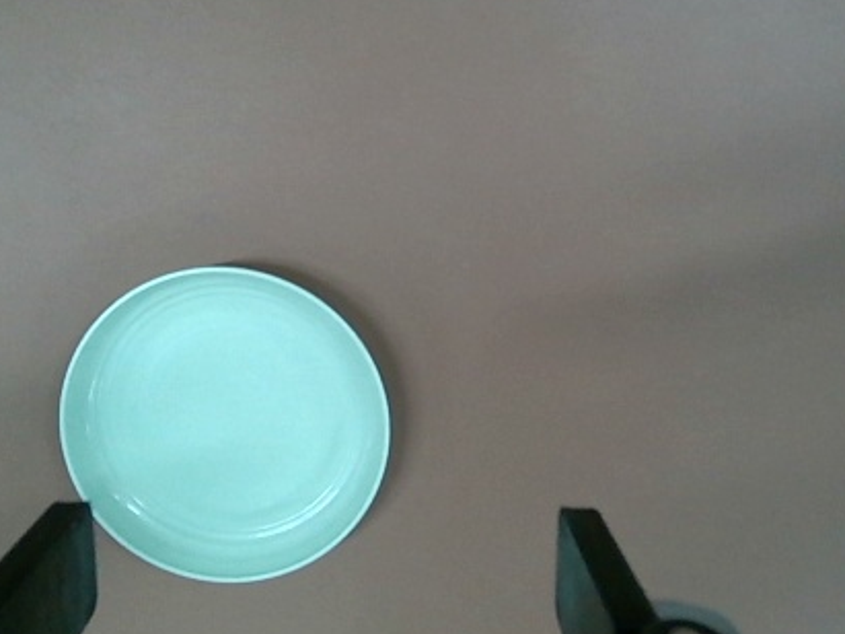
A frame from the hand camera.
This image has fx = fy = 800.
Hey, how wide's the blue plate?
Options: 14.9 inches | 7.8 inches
7.8 inches
